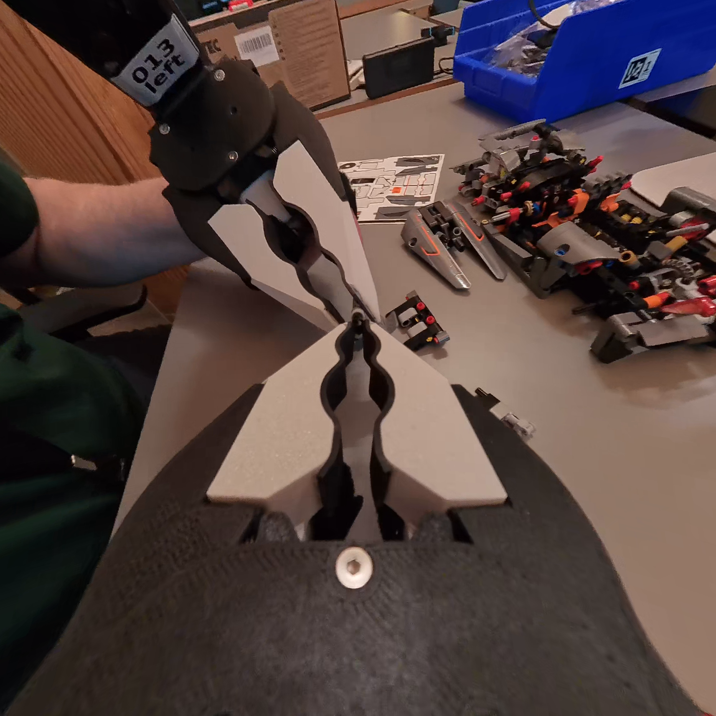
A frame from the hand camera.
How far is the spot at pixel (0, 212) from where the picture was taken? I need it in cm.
Maybe 26.6 centimetres.

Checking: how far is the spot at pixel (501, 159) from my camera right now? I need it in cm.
It's about 27.3 centimetres away.

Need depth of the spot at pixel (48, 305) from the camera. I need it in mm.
It's about 458 millimetres away.

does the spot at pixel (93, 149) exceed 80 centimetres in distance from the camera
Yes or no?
No.

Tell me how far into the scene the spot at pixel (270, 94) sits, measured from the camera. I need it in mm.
I'd say 157 millimetres.

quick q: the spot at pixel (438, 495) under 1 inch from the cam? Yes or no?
No.

